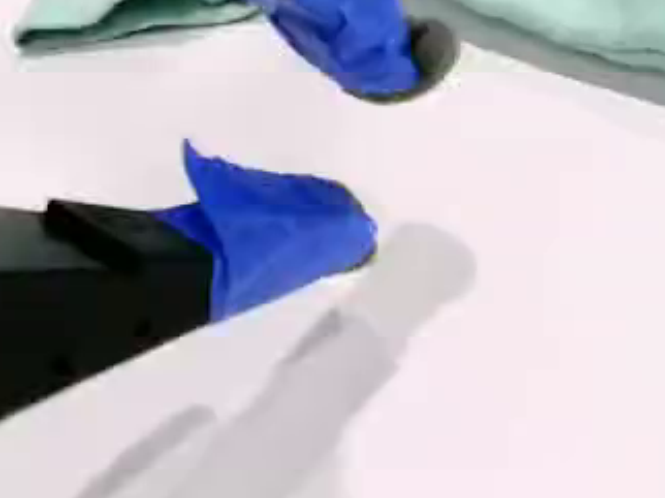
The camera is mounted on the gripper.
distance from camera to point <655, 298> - 136 mm
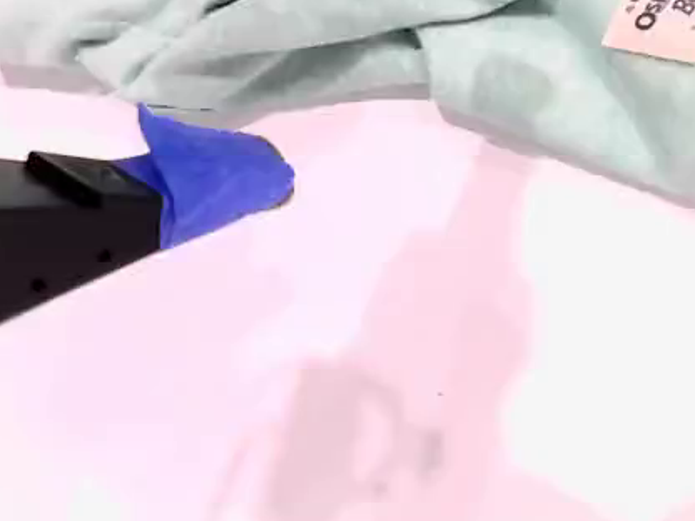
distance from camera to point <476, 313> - 158 mm
